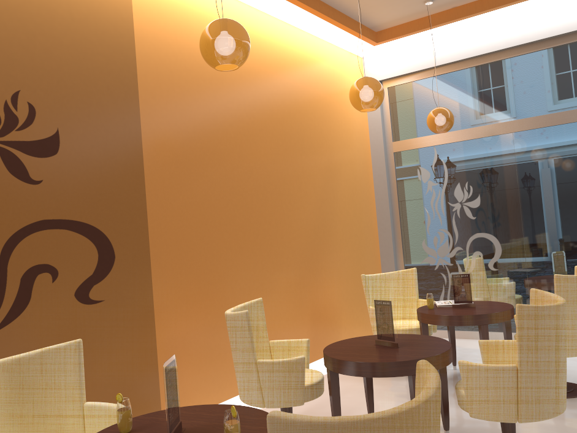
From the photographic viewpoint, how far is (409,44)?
7184 millimetres

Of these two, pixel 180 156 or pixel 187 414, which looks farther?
pixel 180 156

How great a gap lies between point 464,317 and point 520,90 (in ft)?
10.5

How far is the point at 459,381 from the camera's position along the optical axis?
3545mm

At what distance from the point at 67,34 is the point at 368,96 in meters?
2.34

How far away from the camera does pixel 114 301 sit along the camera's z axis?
3922mm

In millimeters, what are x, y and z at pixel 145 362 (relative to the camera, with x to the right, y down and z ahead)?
(-1081, 1101, 4098)

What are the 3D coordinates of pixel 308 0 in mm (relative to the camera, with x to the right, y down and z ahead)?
(212, -2255, 5666)

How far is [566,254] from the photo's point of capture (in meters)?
6.25

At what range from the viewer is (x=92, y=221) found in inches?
151

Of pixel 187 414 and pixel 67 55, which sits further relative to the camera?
pixel 67 55

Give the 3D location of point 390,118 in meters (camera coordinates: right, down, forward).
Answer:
(1.40, -1.34, 7.45)

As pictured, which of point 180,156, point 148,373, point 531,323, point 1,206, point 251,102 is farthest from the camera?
point 251,102

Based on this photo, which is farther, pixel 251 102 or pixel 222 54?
pixel 251 102

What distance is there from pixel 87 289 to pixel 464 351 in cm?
436

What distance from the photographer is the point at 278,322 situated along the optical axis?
5.49m

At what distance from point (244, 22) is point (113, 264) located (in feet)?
9.44

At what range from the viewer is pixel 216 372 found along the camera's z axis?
471 cm

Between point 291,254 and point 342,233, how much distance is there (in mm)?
1131

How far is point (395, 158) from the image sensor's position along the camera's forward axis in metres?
7.42

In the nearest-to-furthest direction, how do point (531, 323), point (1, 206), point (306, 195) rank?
point (531, 323) < point (1, 206) < point (306, 195)

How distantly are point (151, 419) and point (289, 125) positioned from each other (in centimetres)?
394

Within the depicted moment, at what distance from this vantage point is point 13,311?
332cm
